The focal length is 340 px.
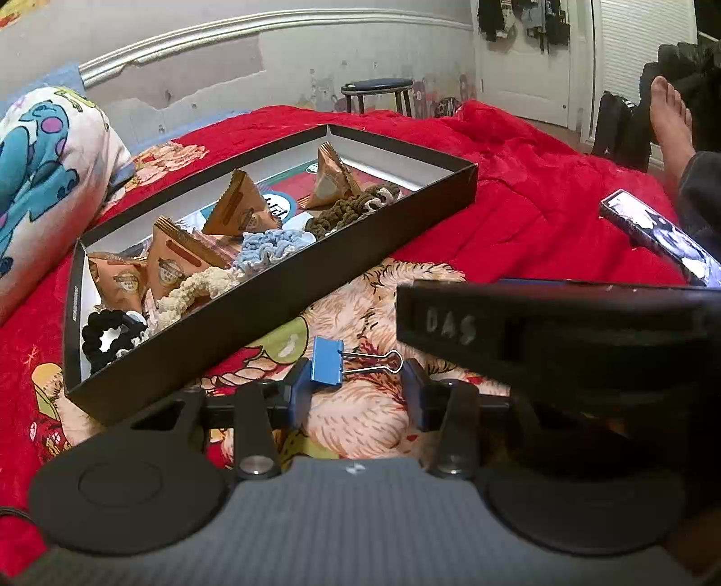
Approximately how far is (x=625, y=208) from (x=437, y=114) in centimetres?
223.0

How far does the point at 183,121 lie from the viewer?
1015mm

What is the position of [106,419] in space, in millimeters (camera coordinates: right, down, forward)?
(-141, 75, 139)

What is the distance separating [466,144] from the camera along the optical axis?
0.37 meters

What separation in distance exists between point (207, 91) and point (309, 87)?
1.670ft

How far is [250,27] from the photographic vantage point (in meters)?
1.01

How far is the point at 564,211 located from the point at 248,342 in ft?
0.85

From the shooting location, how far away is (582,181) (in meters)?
0.28

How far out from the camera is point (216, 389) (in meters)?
0.16

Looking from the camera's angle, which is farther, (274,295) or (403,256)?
(403,256)

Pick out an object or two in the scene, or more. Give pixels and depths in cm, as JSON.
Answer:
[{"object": "blue binder clip", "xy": [328, 361], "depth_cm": 16.2}, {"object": "red blanket", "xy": [518, 217], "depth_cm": 24.1}]

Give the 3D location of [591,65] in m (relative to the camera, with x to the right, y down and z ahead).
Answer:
(1.424, -1.338, 1.312)

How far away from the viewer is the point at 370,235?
0.20 metres

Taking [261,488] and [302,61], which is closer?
[261,488]

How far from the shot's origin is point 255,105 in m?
1.21

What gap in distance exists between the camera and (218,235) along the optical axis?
0.900ft

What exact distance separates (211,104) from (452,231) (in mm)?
1232

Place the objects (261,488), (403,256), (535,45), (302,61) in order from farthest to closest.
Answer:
(535,45) > (302,61) > (403,256) > (261,488)
